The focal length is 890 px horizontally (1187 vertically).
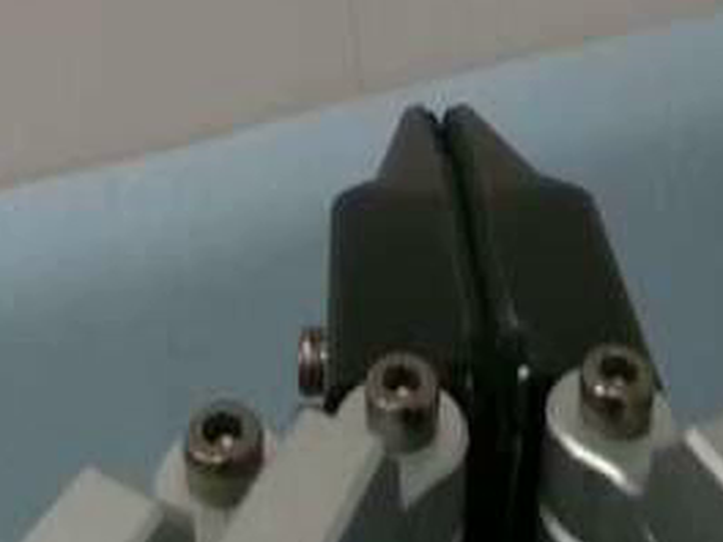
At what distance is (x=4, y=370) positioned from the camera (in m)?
0.515

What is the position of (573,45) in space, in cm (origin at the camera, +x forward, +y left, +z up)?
(61.4, -14.7, 11.8)

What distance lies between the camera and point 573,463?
93 millimetres

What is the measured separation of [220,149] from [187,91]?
4.4 cm

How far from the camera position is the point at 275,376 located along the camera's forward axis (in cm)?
53.9

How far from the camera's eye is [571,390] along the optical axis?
98 mm

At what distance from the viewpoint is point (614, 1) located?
0.613 metres

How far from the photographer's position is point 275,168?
0.545 m

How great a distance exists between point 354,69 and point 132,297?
18.7 cm

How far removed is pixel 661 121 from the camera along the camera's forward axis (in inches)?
21.79

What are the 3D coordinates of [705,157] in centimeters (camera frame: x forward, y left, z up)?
(55.4, -21.4, 5.4)

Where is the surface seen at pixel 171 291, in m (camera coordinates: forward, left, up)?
(0.521, 0.111, -0.008)

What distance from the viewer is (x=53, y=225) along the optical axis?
529 millimetres

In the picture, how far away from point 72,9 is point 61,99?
4.5 centimetres

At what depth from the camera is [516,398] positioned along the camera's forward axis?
10.0cm
